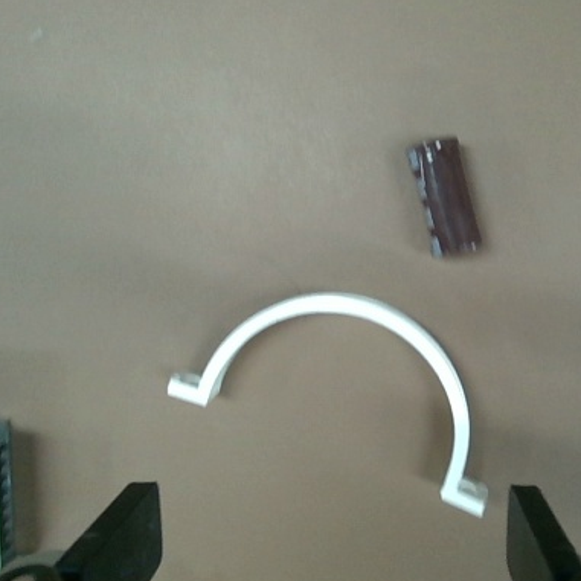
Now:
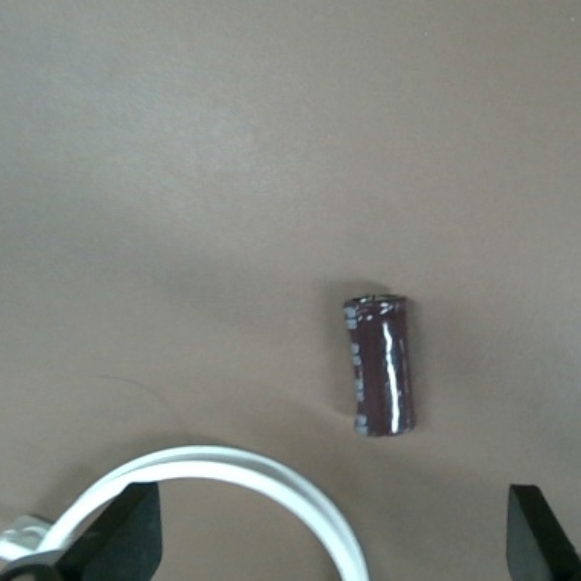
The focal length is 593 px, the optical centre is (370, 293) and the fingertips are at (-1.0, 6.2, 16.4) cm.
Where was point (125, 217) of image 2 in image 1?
[222, 119]
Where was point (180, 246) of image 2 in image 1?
[267, 133]
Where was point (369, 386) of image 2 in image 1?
[436, 214]
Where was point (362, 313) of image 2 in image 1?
[422, 155]
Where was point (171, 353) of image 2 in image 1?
[273, 222]
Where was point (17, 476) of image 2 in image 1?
[173, 341]
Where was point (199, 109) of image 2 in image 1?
[266, 21]
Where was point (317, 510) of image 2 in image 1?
[410, 326]
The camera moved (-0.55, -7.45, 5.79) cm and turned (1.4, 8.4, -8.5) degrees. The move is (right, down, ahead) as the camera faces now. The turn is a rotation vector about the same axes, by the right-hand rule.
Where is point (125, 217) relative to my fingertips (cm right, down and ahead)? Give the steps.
In image 1: (222, 119)
Lens distortion: small
With the camera's turn undone = (222, 119) rotated by (-1.4, -8.4, 8.5) degrees = (155, 100)
Shift in y = 100 - 217 = -117 px
Pixels from centre = 100 - 293 = -193 px
Depth = (focal length * move down - pixels from centre * move ahead) / shift = (593 * (-7.45) - (-193) * 5.79) / (-117) = (-4417.85 - (-1117.47)) / (-117) = -3300.38 / (-117) = 28.2 cm
Right of the camera = (x - centre x) * depth / focal length = (125 - 370) * 28.2 / 593 = -11.7 cm
Down from the camera = (y - centre y) * depth / focal length = (217 - 293) * 28.2 / 593 = -3.6 cm
Offset = (right, down, depth) - fingertips = (-11.7, -3.6, 28.2) - (-1.0, 6.2, 16.4) = (-10.7, -9.8, 11.8) cm
Is that point where the fingertips would close? no
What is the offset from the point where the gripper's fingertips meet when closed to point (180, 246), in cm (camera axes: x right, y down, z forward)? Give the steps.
In image 1: (267, 133)
Lens distortion: small
With the camera's turn undone = (267, 133) rotated by (-1.4, -8.4, 8.5) degrees = (201, 123)
Shift in y = 123 - 246 = -123 px
Pixels from centre = 123 - 293 = -170 px
Depth = (focal length * move down - pixels from centre * move ahead) / shift = (593 * (-7.45) - (-170) * 5.79) / (-123) = (-4417.85 - (-984.3)) / (-123) = -3433.55 / (-123) = 27.9 cm
Right of the camera = (x - centre x) * depth / focal length = (180 - 370) * 27.9 / 593 = -8.9 cm
Down from the camera = (y - centre y) * depth / focal length = (246 - 293) * 27.9 / 593 = -2.2 cm
Offset = (right, down, depth) - fingertips = (-8.9, -2.2, 27.9) - (-1.0, 6.2, 16.4) = (-7.9, -8.4, 11.5) cm
Is that point where the fingertips would close? no
